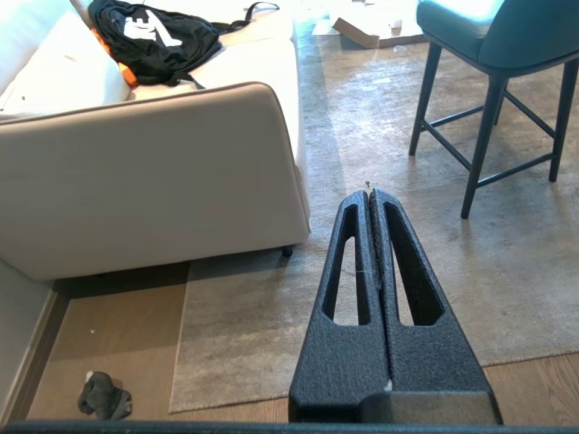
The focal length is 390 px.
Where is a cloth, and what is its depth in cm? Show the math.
Pixel: (104, 396)
Endpoints: (83, 389), (132, 406)
Apparent size = sqrt((132 - 83)**2 + (406 - 389)**2) = 52 px
Actual size ~ 13.4 cm
Distance from the camera = focal length * actual size / apparent size = 390 * 13.4 / 52 = 100.5 cm
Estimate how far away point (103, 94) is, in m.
1.062
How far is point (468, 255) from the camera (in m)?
1.234
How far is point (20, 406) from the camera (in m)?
1.044
